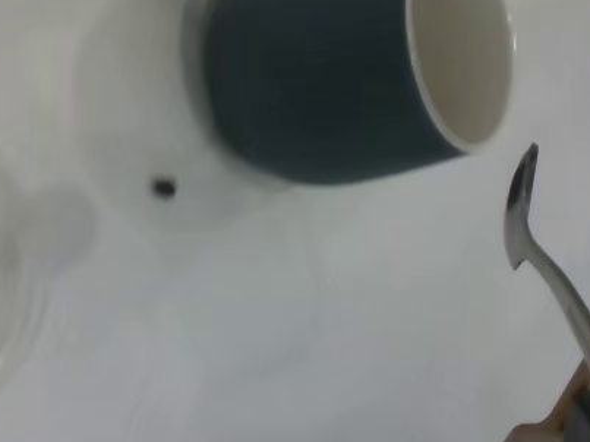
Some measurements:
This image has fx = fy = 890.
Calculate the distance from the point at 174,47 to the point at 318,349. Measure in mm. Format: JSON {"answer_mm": 141}
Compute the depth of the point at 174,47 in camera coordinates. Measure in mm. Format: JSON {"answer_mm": 328}
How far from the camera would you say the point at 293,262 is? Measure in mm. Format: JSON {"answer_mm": 375}
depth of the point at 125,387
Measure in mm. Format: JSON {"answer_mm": 299}
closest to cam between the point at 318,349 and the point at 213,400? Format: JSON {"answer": "point at 213,400"}
